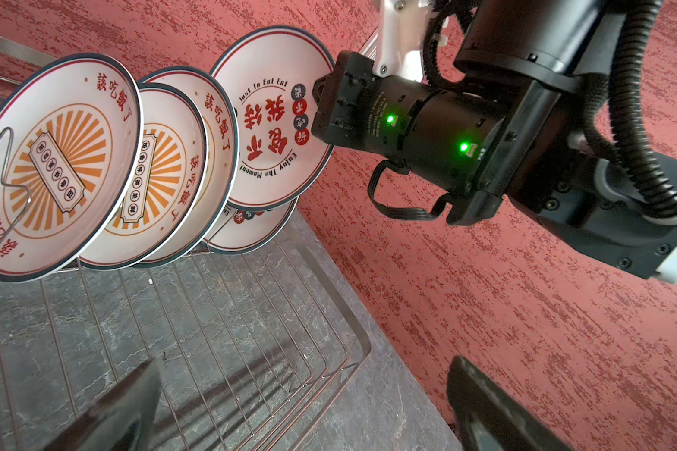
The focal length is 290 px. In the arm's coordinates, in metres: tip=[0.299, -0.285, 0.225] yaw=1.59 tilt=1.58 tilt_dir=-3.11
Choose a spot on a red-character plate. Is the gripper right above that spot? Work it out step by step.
Red-character plate: pixel (273, 131)
Where the gripper would land: below the picture
Offset right in the picture: about -0.032 m
Offset up in the picture: about 0.289 m
Picture right, in the arm's axes = (cos(yaw), sin(yaw)) = (cos(1.59), sin(1.59)) = (-0.019, 1.000)
Picture up, in the arm's axes = (-sin(yaw), cos(yaw)) = (-1.000, -0.019)
Move = offset right * picture right + offset up * picture up = -0.032 * (-0.019, 1.000) + 0.289 * (-1.000, -0.019) = (-0.288, -0.037) m
Goal = tip + move = (0.299, -0.285) + (-0.288, -0.037) = (0.011, -0.322) m
Length of the move = sqrt((-0.288)^2 + (-0.037)^2) = 0.290 m
Lined up (within 0.02 m)? 0.290 >= 0.02, so no
